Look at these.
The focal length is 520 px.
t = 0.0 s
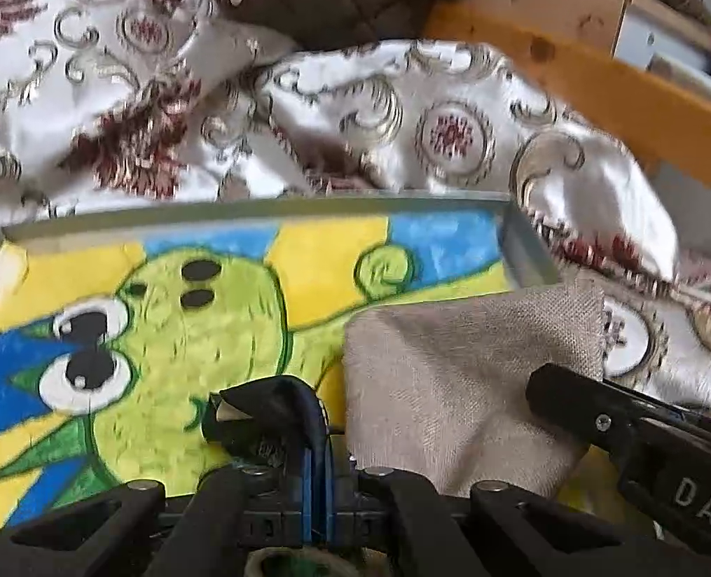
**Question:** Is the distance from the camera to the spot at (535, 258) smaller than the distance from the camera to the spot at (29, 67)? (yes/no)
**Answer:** Yes

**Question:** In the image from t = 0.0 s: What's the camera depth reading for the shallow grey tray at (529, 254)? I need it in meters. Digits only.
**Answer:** 0.286

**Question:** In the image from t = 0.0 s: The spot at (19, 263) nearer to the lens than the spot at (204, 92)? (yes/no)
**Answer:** Yes

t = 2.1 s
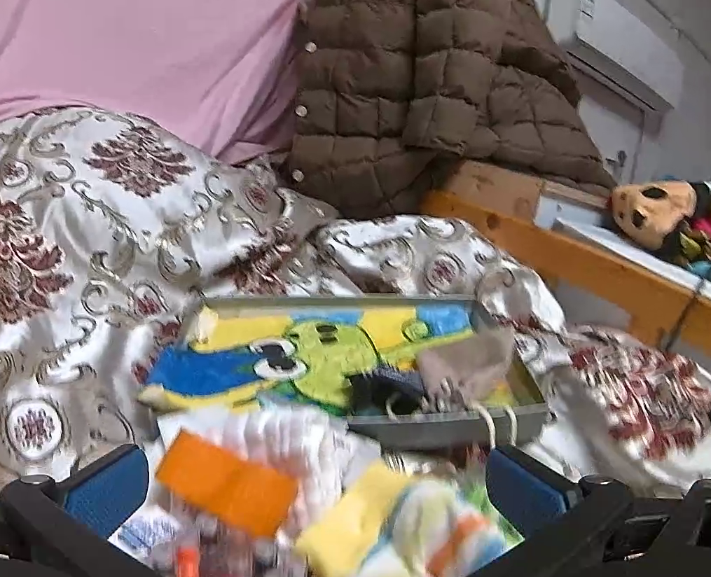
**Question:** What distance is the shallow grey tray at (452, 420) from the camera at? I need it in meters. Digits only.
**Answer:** 0.419

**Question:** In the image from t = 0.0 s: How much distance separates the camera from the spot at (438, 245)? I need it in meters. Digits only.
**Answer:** 0.309

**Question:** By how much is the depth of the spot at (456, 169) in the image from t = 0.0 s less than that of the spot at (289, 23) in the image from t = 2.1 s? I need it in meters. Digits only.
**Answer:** 0.771

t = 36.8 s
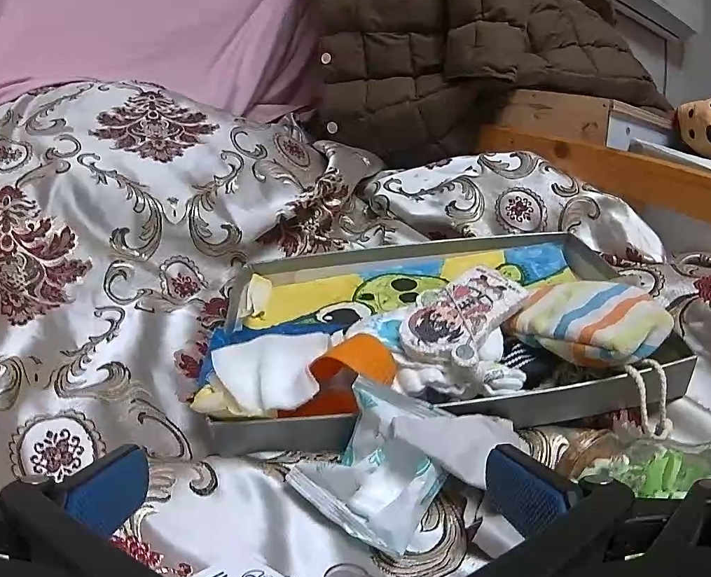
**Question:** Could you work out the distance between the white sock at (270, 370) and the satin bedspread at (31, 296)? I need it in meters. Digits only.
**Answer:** 0.284

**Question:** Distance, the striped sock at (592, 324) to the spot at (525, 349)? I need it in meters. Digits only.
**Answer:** 0.054

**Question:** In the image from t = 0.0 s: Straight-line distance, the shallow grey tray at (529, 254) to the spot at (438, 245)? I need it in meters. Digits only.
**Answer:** 0.054

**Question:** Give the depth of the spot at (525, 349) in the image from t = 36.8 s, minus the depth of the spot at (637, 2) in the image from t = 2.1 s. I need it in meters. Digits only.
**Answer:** -1.428

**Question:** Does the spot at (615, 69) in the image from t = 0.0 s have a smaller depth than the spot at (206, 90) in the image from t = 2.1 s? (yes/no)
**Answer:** Yes

